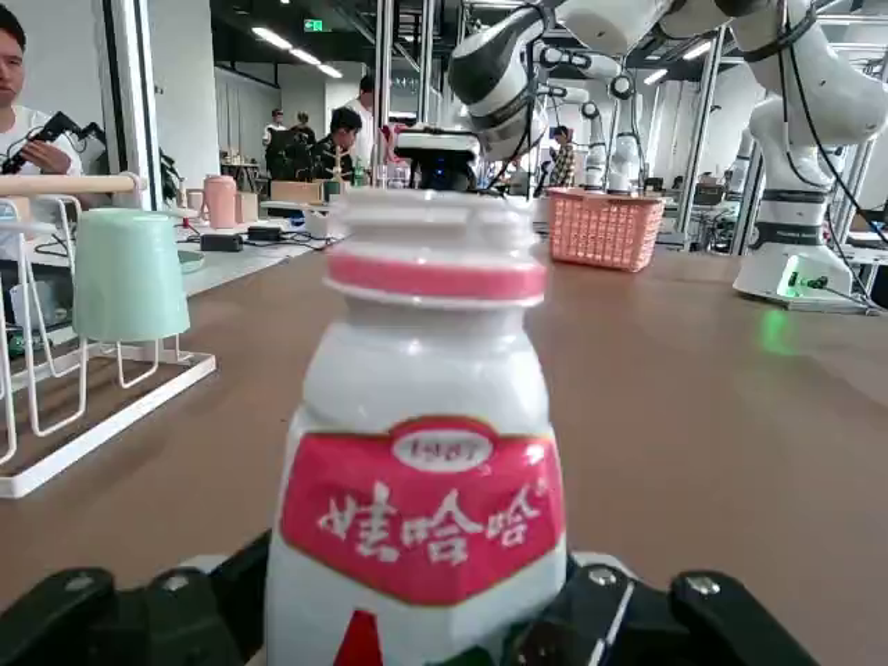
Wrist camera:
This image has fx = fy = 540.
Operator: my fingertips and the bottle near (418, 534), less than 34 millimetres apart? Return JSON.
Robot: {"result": false}
